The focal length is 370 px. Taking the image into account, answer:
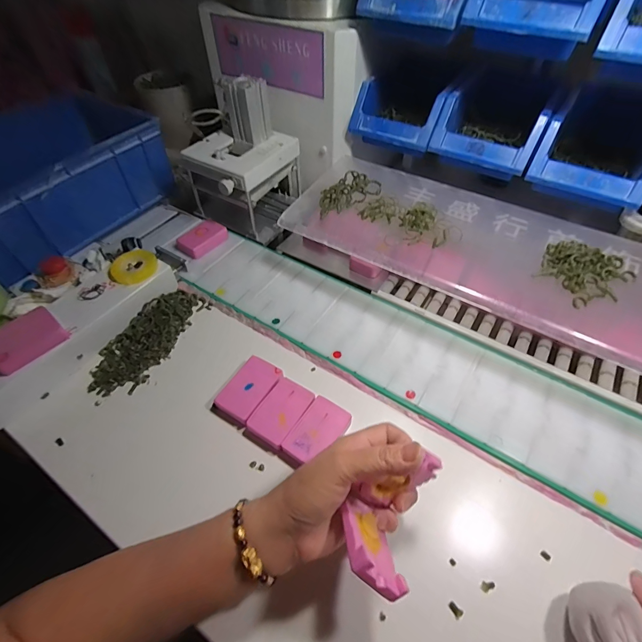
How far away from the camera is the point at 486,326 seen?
477 mm

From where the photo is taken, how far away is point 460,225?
1.441ft

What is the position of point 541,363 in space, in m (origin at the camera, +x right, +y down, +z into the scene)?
(0.264, 0.051, 0.438)

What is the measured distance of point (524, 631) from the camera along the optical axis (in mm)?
286

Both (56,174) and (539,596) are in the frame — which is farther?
(56,174)

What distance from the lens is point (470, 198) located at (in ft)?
1.552

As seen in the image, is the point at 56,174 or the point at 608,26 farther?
the point at 56,174

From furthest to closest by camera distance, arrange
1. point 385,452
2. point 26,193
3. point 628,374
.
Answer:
point 26,193, point 628,374, point 385,452

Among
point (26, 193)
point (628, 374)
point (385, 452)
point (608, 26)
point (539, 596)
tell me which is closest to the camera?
point (385, 452)

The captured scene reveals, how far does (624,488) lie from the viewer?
343 millimetres

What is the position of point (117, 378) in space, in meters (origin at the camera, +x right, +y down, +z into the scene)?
(-0.239, 0.067, 0.430)

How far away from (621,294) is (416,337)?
0.679 ft

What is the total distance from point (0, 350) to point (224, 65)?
0.523 m

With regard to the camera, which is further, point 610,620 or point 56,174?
point 56,174

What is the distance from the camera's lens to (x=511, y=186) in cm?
65.9

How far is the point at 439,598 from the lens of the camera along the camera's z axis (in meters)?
0.298

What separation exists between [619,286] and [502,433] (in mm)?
190

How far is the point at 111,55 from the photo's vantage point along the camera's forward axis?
39.19 inches

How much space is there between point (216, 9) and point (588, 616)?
0.806m

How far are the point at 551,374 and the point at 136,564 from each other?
0.446m

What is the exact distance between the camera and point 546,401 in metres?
0.399

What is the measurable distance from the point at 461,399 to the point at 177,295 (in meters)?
0.390

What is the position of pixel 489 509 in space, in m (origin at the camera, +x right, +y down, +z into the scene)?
(0.157, 0.175, 0.341)
